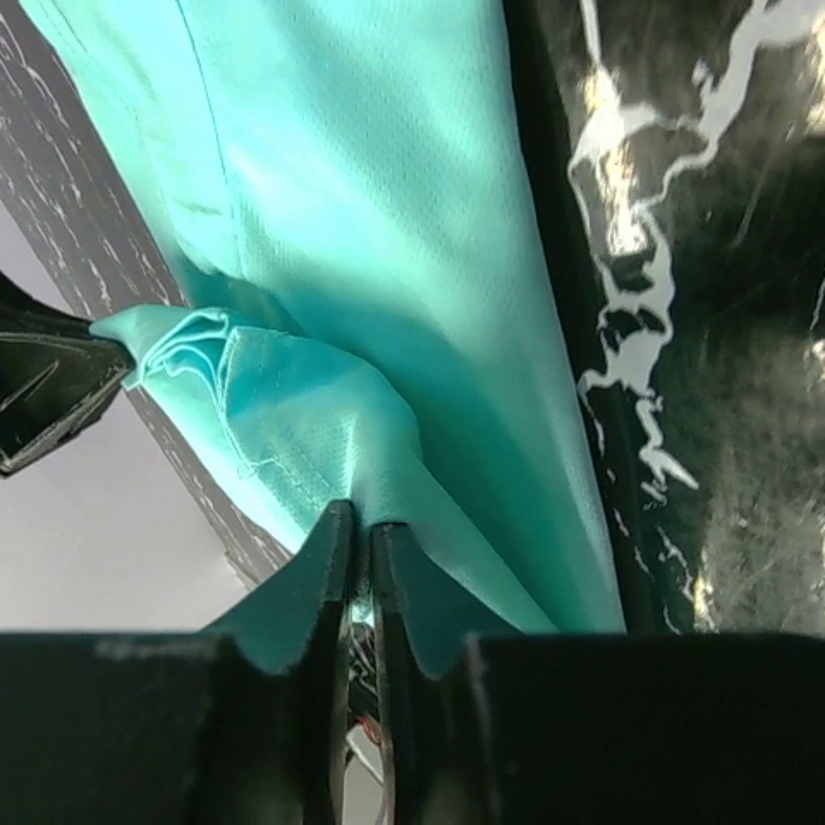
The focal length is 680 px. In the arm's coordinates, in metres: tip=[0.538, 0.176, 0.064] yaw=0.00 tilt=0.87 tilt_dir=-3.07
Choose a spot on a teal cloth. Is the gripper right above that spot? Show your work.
Teal cloth: pixel (318, 158)
Where the gripper would land: (411, 469)
Gap right in the image ≈ -0.058 m
Gap up in the image ≈ 0.043 m
Image right, in the arm's axes = (cos(yaw), sin(yaw)) = (cos(0.00), sin(0.00)) = (1.000, 0.000)
Image up, in the arm's axes = (-sin(yaw), cos(yaw)) = (0.000, 1.000)
Move = gap right · image right + gap up · image up = -0.058 · (1.000, 0.000) + 0.043 · (0.000, 1.000) = (-0.058, 0.043) m
Goal = tip + move = (0.538, 0.176) + (-0.058, 0.043) = (0.480, 0.219) m
Length of the move = √((-0.058)² + 0.043²) = 0.072 m
Lined up (within 0.02 m)? 0.072 ≥ 0.02, so no
